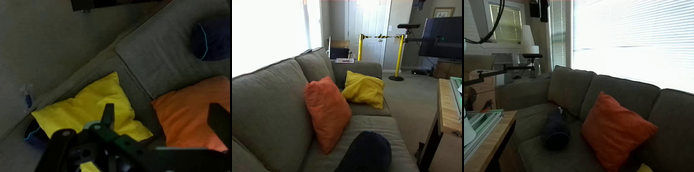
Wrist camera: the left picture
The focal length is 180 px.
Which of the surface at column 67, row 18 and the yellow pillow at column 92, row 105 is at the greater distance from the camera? I'd go with the surface at column 67, row 18.
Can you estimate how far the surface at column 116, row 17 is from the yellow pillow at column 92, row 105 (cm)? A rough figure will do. That's roughly 80 centimetres.
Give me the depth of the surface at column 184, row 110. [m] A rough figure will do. Around 0.77 metres.
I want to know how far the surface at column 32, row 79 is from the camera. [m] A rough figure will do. Looks like 1.45 metres.
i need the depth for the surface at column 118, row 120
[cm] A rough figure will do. I'd say 80 centimetres.
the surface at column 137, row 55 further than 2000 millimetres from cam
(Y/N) N
